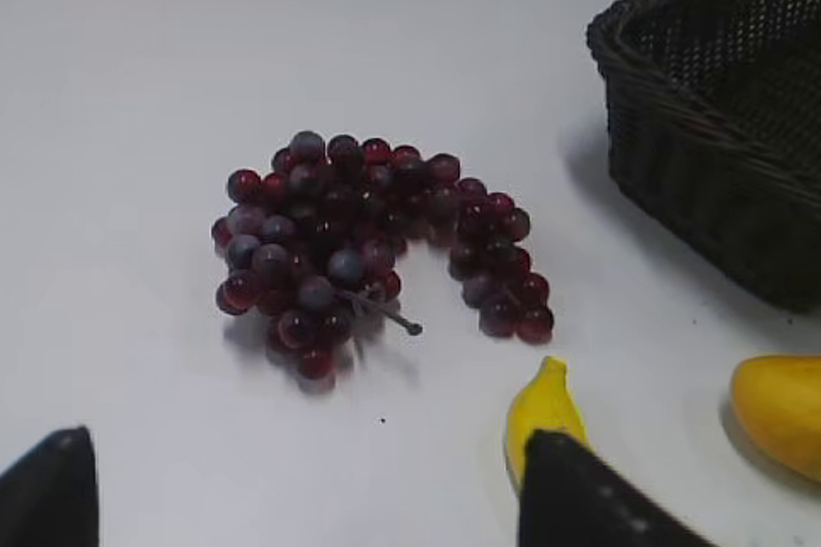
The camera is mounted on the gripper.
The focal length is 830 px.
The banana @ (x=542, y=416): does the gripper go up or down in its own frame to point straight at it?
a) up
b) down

b)

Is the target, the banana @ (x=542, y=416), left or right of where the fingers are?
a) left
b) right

b)

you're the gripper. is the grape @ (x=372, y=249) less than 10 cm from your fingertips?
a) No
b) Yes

a)

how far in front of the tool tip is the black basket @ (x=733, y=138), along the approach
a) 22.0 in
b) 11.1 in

b)

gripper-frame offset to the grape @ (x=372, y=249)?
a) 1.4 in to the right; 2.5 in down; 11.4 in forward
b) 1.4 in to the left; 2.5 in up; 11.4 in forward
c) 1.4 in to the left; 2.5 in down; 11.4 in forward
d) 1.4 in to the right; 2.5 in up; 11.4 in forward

a)

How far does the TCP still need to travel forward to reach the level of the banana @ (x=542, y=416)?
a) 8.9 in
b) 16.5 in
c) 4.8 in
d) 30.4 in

a)

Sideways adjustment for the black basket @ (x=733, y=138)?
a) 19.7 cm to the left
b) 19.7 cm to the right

b)

